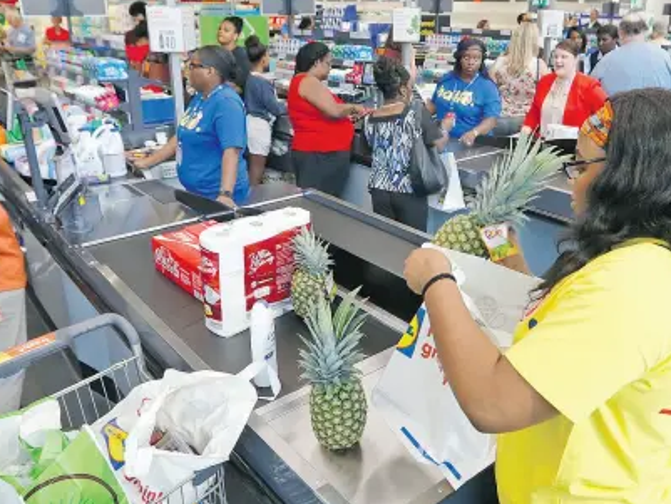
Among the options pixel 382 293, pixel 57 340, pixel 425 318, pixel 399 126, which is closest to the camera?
pixel 425 318

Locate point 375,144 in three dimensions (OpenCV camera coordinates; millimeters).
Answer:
(240, -624, 3715)

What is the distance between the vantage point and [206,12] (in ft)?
28.3

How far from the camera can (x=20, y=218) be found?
3.62m

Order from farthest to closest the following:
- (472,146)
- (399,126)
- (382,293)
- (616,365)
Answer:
(472,146)
(399,126)
(382,293)
(616,365)

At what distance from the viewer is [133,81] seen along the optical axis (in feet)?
16.3

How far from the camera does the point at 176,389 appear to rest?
1464 mm

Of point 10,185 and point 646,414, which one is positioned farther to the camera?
point 10,185

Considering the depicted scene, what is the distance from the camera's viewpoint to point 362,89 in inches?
297

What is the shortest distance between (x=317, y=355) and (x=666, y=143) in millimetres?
807

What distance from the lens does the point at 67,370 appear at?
3701 millimetres

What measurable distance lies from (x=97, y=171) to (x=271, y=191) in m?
0.98

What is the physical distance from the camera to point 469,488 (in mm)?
1376

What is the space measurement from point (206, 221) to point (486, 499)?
5.76 ft

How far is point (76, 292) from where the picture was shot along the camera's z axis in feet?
9.28

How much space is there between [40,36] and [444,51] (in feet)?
20.6

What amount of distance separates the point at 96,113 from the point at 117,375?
9.72 ft

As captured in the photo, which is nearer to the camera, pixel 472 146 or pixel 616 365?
pixel 616 365

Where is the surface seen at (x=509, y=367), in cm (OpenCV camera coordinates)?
(25, 17, 91)

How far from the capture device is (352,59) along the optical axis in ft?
30.6

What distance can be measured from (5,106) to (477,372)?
3649mm

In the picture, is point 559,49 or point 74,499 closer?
point 74,499

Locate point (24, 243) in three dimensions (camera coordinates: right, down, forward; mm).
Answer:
(-1812, -47, 3894)
